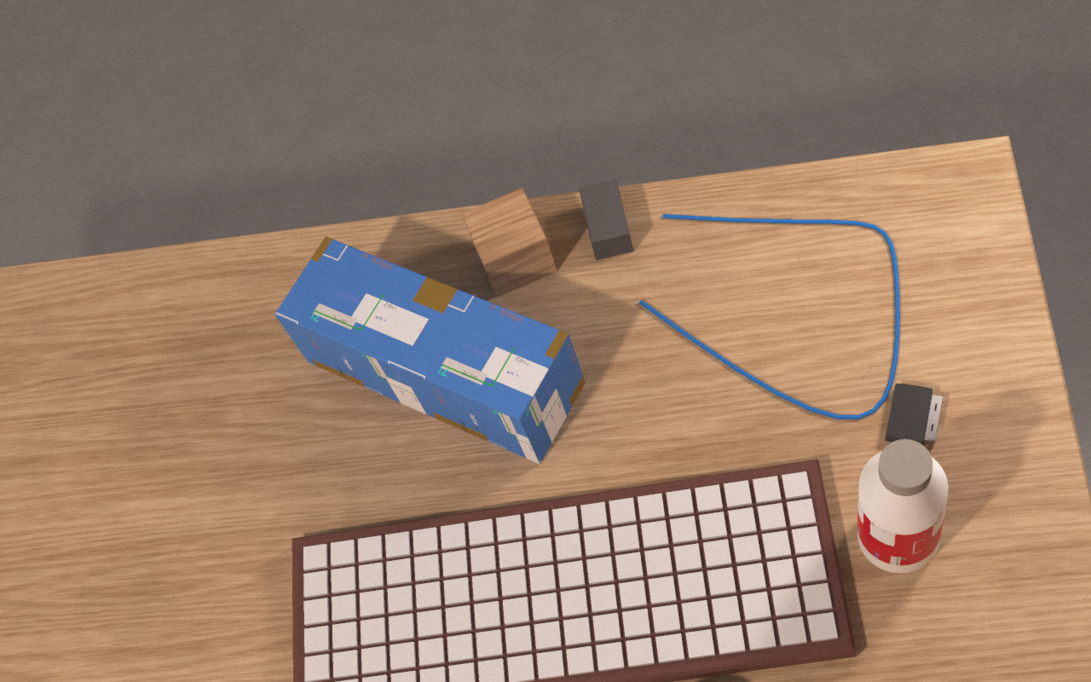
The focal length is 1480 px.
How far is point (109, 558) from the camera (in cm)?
103.8
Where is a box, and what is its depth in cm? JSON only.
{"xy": [434, 348], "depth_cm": 98.3}
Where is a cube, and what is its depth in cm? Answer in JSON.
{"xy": [510, 241], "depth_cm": 104.5}
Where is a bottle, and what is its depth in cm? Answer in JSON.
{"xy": [901, 507], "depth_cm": 85.7}
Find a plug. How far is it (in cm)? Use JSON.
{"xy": [914, 414], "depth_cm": 97.4}
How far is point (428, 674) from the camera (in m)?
0.94
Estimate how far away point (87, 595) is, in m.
1.03
